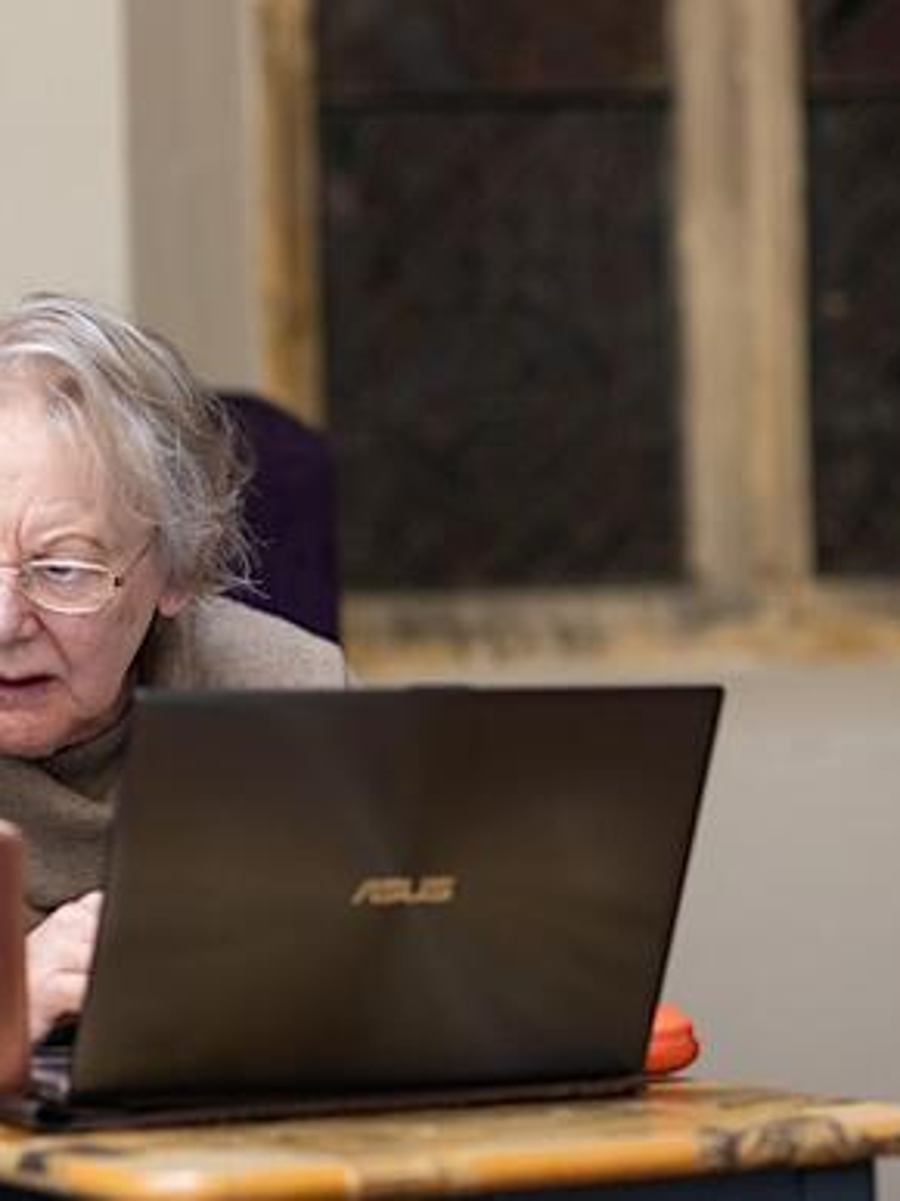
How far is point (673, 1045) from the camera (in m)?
2.50
